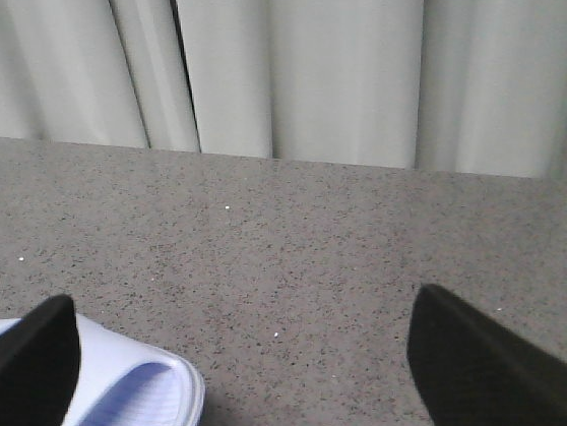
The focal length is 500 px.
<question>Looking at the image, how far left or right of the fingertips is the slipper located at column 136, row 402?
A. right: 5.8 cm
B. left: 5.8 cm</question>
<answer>B</answer>
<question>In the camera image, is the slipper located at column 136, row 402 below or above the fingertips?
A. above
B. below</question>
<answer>B</answer>
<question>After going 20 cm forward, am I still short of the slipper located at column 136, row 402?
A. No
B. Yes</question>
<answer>A</answer>
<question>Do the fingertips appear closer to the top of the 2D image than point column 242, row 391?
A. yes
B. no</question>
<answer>A</answer>
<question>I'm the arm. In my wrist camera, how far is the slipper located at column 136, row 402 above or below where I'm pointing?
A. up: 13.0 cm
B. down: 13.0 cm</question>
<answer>B</answer>
